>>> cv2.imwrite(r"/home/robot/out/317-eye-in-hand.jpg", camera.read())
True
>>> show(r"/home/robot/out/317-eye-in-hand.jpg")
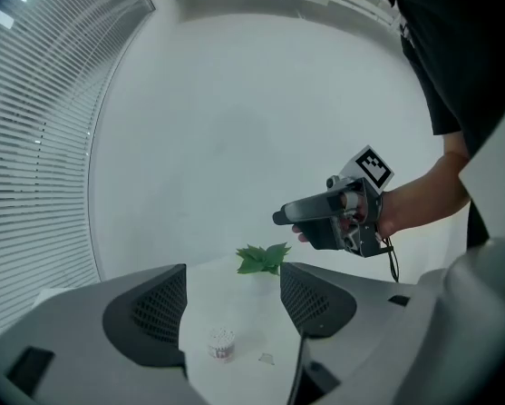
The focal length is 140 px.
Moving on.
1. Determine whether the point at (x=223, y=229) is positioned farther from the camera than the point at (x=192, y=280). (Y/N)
Y.
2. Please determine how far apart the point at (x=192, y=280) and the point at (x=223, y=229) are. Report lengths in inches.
11.8 inches.
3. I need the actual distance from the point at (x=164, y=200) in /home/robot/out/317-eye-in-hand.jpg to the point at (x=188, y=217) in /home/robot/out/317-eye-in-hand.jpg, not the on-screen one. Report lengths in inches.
6.8 inches.
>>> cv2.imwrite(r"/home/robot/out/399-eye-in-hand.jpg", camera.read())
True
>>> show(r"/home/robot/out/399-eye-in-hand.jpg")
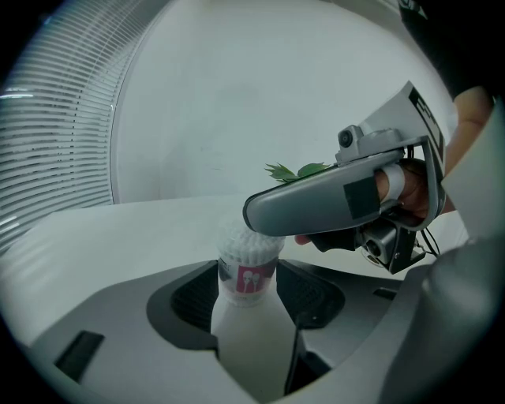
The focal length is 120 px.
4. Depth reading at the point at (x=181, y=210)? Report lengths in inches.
11.8 inches.
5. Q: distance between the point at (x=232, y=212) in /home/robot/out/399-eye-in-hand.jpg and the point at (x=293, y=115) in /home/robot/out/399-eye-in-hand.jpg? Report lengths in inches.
21.1 inches.
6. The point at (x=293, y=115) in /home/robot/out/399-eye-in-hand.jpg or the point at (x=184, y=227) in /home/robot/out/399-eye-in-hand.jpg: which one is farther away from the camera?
The point at (x=293, y=115) in /home/robot/out/399-eye-in-hand.jpg.
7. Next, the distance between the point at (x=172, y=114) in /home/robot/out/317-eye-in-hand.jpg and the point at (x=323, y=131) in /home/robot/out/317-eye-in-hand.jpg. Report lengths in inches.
34.2 inches.
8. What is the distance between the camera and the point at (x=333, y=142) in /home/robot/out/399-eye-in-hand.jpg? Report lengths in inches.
19.5 inches.
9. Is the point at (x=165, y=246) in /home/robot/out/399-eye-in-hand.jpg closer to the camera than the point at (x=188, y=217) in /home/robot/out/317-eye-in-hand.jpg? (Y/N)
Y.
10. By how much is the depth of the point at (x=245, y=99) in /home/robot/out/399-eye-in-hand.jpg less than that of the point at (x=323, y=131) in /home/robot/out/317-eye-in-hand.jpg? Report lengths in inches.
7.3 inches.
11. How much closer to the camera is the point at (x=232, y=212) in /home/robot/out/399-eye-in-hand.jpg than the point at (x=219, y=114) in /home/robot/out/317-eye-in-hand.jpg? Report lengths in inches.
11.8 inches.
